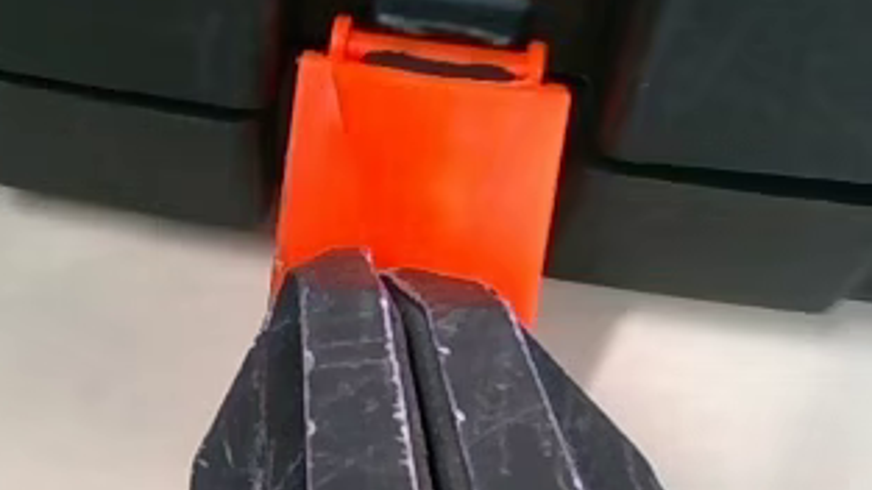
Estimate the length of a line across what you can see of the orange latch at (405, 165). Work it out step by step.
Actual size ≈ 2.5 cm
Edge pixels: (292, 150), (554, 185)
Size in the image = √((554 − 292)² + (185 − 150)²) = 264 px
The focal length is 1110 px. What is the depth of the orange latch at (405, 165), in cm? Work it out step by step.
Depth = focal length × actual size / size in the image = 1110 × 2.5 / 264 = 10.5 cm
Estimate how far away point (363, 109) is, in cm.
10.3
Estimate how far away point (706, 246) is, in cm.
12.8
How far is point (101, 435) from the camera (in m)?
0.13
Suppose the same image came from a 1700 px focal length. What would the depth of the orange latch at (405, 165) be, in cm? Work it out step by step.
Depth = focal length × actual size / size in the image = 1700 × 2.5 / 264 = 16.1 cm
